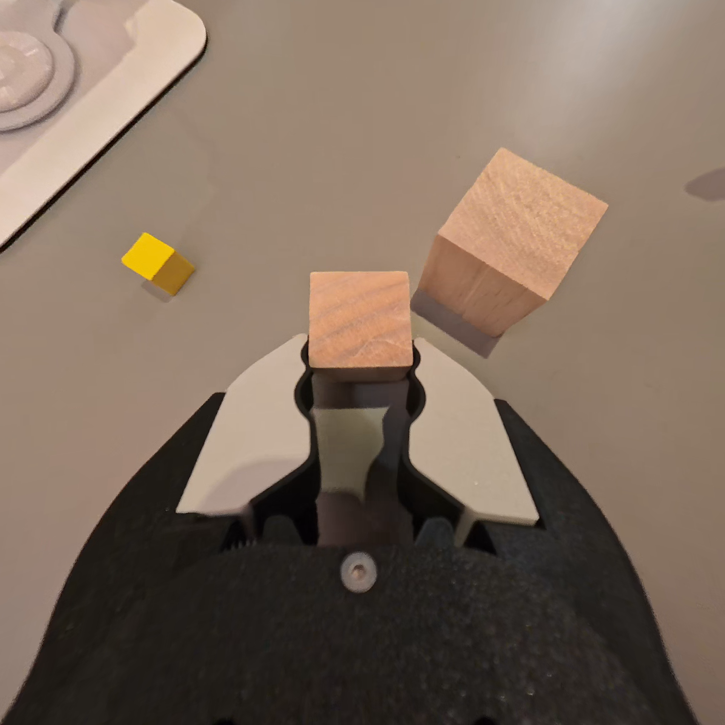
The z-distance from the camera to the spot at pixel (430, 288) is 16.1 centimeters.
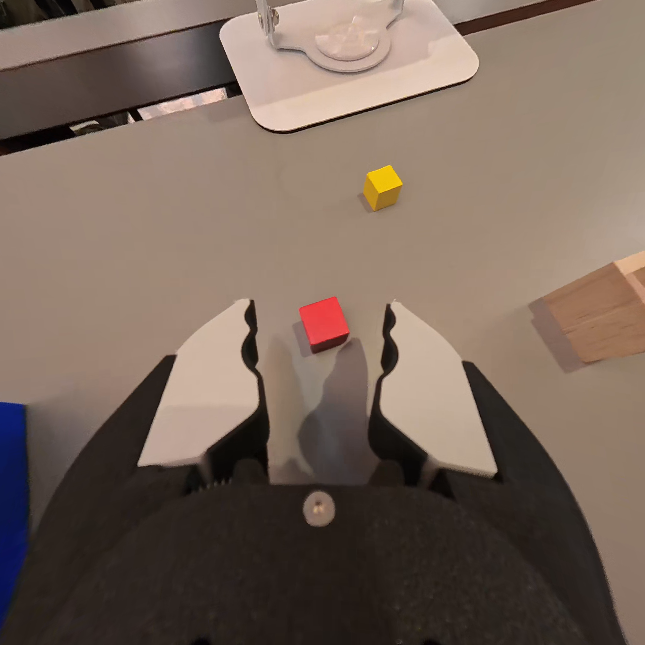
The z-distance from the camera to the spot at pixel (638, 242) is 20.7 centimeters.
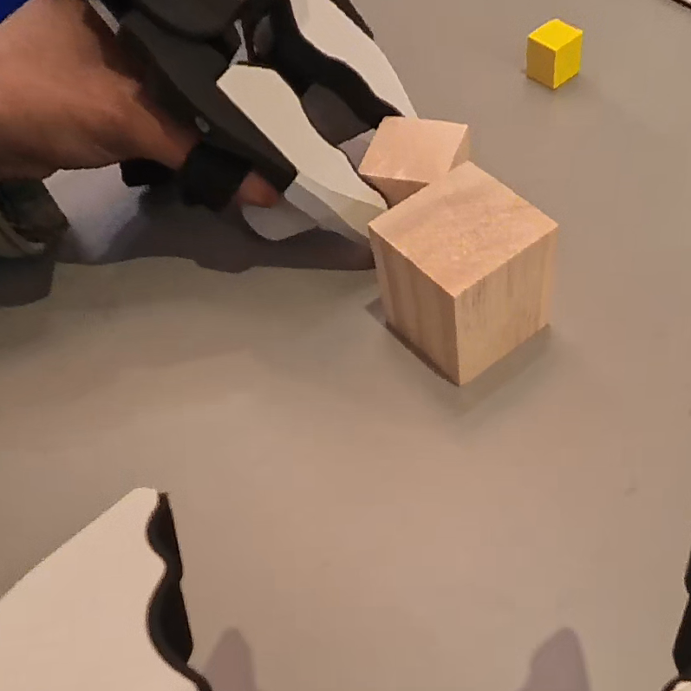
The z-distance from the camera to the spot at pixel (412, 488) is 26.2 centimeters.
